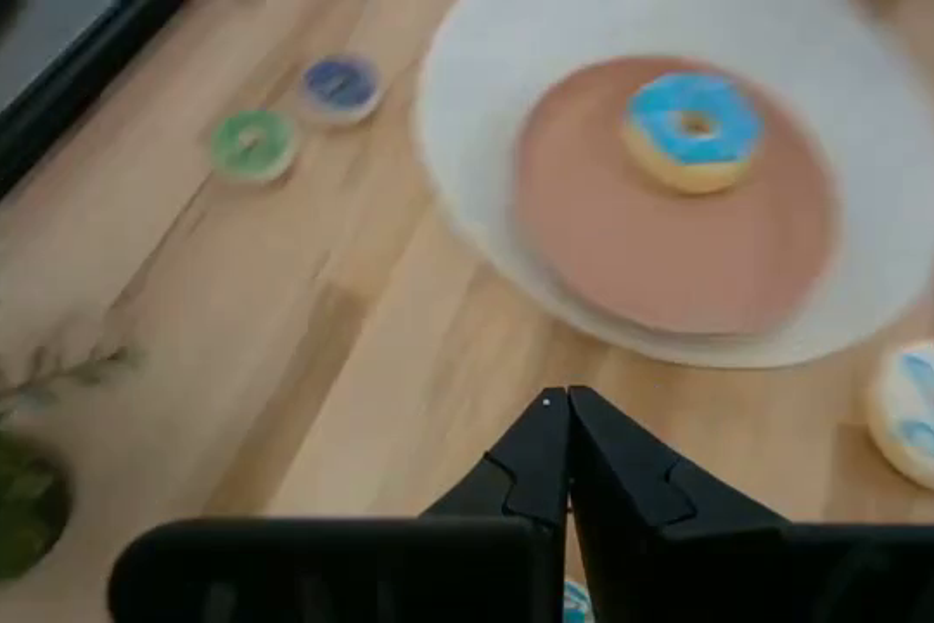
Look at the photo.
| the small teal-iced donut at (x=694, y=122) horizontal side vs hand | Right |
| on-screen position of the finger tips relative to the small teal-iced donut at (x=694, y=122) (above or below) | Below |
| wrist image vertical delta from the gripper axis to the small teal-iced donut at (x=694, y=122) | Up: 2.0 in |
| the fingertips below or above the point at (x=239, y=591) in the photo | Above |
